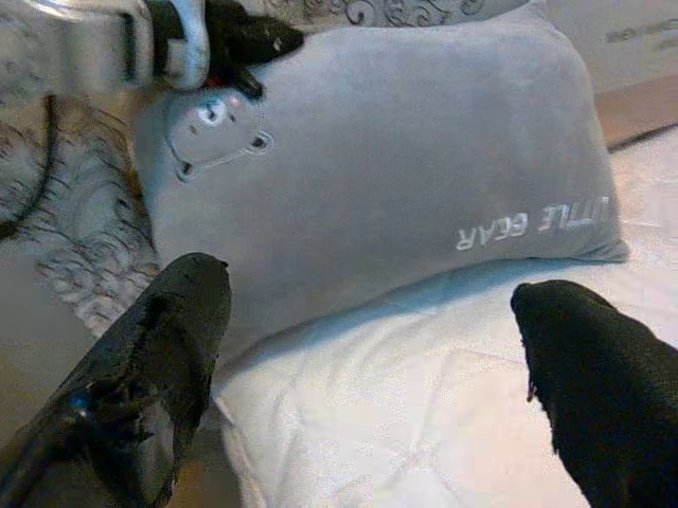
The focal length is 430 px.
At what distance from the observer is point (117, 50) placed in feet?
0.835

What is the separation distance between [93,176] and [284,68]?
16.9cm

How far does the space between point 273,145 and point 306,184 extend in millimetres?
35

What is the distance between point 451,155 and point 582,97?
0.422 ft

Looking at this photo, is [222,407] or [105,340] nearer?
[105,340]

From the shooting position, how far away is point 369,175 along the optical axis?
31.1 centimetres

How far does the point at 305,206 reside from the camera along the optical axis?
0.308m

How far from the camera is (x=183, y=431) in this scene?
2.84 inches

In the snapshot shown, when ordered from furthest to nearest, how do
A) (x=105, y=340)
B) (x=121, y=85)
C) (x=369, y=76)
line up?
(x=369, y=76)
(x=121, y=85)
(x=105, y=340)

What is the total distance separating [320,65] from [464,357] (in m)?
0.250

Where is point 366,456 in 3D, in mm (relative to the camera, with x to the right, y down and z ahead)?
(18, 142, 297)

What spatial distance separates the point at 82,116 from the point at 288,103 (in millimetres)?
165

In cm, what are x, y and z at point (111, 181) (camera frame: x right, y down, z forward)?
(-18.1, -5.5, 34.0)

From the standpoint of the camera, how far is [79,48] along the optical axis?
0.790ft

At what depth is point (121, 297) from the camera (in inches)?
13.06

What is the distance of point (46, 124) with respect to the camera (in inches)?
12.32

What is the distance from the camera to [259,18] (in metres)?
0.320

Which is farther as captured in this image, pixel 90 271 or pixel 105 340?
pixel 90 271

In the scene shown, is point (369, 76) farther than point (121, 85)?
Yes

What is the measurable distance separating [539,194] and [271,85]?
22.3 centimetres

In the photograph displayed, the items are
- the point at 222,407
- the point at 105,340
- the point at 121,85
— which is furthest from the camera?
the point at 222,407

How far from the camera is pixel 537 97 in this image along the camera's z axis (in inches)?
13.10

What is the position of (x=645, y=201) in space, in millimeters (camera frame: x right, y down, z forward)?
(338, -55, 474)
